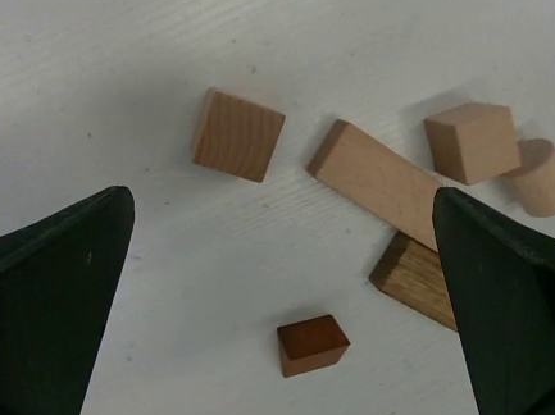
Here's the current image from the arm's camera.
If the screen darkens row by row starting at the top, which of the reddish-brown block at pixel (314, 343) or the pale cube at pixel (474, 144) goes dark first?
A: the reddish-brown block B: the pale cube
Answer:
B
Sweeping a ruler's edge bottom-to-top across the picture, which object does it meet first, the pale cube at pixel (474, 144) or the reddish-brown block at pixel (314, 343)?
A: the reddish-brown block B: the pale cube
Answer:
A
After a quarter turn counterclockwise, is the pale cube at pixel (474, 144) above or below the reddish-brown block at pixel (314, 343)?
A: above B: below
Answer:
A
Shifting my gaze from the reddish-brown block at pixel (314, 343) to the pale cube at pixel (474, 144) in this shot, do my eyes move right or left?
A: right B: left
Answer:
A
